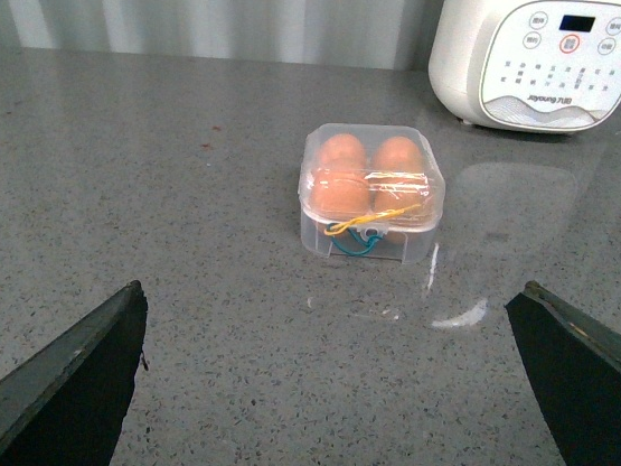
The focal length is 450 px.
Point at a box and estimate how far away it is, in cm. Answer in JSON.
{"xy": [372, 185], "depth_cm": 30.2}
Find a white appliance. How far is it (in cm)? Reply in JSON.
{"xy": [538, 48], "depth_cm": 45.4}
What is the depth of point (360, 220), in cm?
29.8
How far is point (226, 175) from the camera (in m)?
0.42
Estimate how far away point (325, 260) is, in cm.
32.0
